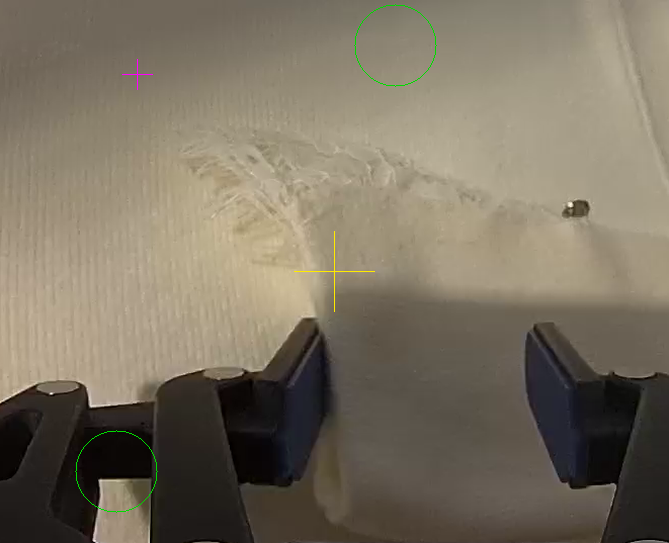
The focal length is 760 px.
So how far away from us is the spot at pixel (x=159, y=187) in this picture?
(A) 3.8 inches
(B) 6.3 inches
(B) 6.3 inches
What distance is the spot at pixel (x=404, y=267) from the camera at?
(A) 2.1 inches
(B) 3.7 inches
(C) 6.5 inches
(C) 6.5 inches
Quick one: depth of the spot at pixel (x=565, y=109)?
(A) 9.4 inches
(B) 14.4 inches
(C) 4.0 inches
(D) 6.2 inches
(A) 9.4 inches
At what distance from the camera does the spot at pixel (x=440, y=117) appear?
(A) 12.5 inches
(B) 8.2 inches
(B) 8.2 inches
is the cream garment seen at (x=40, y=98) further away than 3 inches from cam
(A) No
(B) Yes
(B) Yes
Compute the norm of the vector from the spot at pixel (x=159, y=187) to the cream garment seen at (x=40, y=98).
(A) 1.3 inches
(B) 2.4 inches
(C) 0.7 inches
(A) 1.3 inches
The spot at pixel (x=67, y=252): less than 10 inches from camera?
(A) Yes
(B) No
(A) Yes
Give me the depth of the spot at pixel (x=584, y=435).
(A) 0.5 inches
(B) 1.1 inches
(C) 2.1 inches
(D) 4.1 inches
(D) 4.1 inches
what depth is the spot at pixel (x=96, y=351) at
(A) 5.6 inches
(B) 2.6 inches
(A) 5.6 inches
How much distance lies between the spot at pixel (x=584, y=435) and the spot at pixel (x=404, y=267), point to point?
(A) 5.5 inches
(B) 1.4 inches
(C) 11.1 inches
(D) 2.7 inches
(D) 2.7 inches
